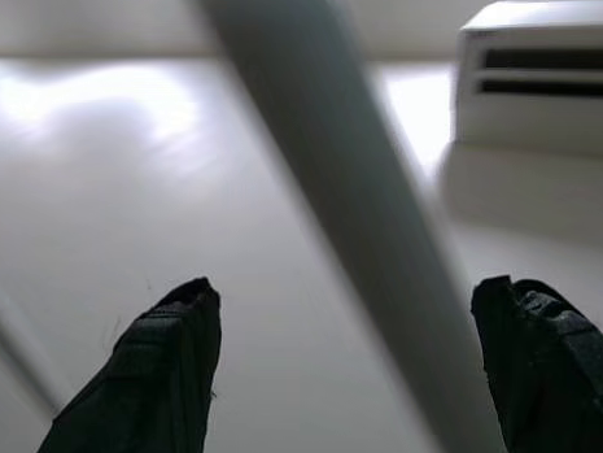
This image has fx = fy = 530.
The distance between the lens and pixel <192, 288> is 10cm.
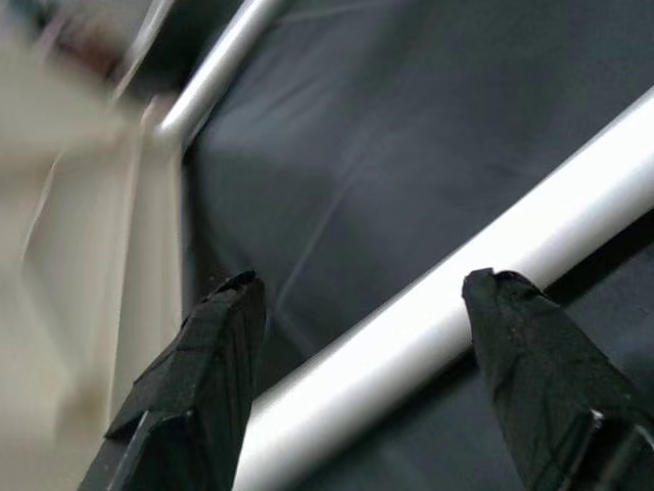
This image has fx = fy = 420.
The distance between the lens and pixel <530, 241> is 15cm.
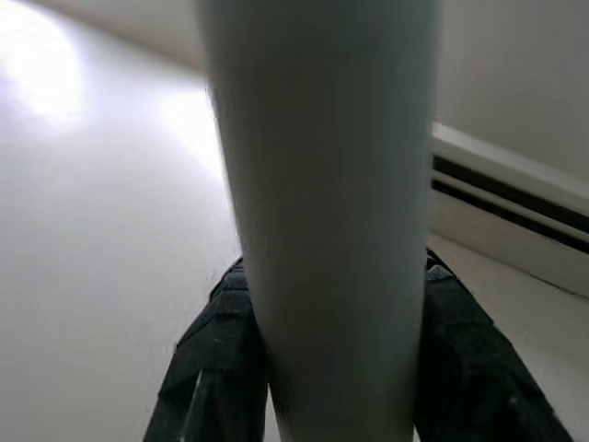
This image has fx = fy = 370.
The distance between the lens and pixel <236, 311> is 7cm.
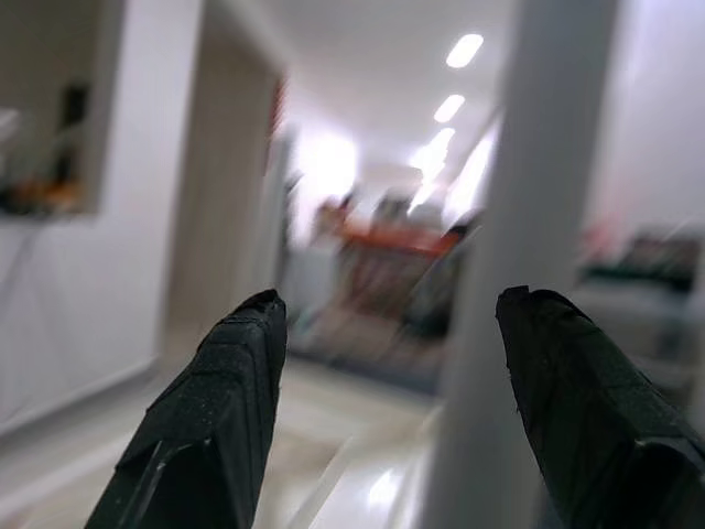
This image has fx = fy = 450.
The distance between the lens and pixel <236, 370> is 7cm.
